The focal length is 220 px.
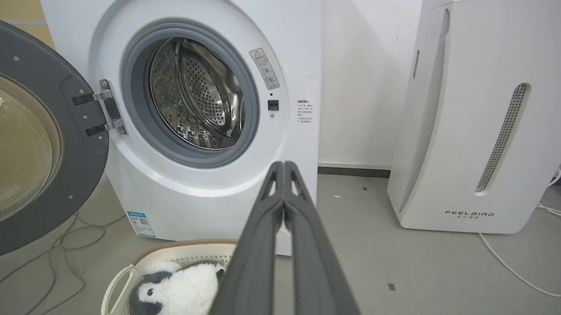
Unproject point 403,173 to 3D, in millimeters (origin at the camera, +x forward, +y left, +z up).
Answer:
(722, -414, -63)

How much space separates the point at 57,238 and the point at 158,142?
0.672 metres

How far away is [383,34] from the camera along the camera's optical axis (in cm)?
75.9

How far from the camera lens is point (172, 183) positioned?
1.947ft

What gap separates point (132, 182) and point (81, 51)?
342mm

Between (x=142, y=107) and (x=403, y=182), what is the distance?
808mm

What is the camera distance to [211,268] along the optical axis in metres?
0.501

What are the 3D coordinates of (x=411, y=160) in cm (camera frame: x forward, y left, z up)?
(65.8, -40.2, -1.8)

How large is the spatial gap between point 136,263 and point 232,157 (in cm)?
33.7

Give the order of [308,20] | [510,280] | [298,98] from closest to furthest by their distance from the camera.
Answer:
[308,20] → [298,98] → [510,280]

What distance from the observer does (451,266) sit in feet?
1.995

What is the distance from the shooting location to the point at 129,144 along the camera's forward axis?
1.860ft

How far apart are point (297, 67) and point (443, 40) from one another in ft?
1.210

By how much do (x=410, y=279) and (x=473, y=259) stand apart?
0.725ft

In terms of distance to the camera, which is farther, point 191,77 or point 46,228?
point 191,77

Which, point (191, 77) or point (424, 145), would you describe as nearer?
point (424, 145)

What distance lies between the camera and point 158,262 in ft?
1.745

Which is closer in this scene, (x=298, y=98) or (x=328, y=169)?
(x=298, y=98)

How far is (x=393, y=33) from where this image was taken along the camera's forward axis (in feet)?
2.468

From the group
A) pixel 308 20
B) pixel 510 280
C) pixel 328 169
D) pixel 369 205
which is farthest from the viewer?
pixel 328 169

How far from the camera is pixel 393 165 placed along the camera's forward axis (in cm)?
82.1

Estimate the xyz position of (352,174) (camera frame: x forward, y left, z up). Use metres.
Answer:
(1.037, -0.344, -0.095)

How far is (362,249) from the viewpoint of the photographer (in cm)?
68.0
